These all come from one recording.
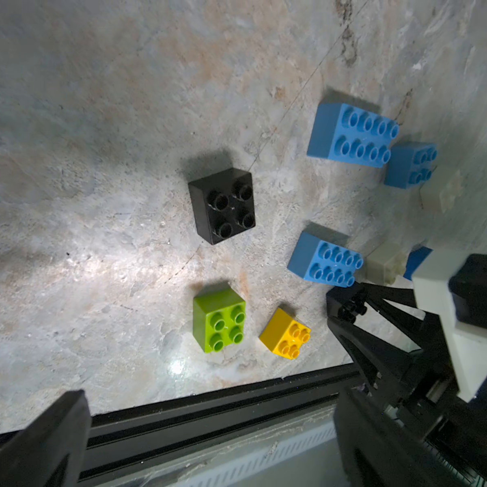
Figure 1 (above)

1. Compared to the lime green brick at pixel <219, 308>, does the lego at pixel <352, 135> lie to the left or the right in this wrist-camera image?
right
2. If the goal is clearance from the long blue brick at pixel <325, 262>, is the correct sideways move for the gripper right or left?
left
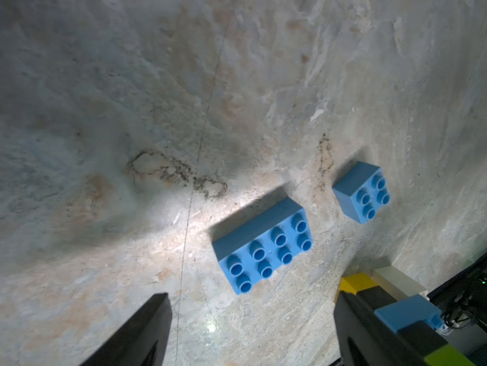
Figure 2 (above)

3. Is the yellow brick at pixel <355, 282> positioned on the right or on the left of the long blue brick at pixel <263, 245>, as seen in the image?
right
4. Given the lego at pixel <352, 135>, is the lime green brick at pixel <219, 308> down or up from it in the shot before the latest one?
down
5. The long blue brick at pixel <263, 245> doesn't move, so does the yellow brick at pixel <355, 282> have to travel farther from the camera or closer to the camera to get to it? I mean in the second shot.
closer
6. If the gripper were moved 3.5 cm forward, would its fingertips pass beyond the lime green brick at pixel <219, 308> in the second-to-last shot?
no
